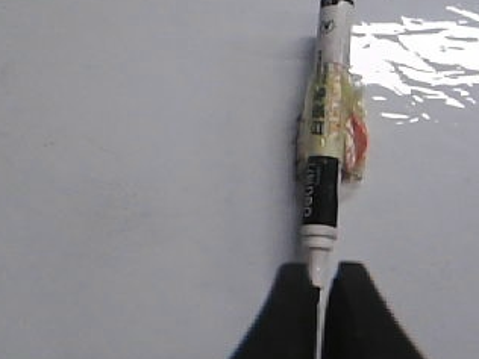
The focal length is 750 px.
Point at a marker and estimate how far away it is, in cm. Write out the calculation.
Pixel: (326, 112)
Opposite edges: (301, 131), (346, 137)
Size in the image = √((346 − 301)² + (137 − 131)²) = 45 px
Actual size ≈ 1.9 cm
Distance from the camera = focal length × actual size / size in the image = 750 × 1.9 / 45 = 31.7 cm
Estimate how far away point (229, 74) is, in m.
0.34
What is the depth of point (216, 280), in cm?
30.1
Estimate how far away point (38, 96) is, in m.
0.33
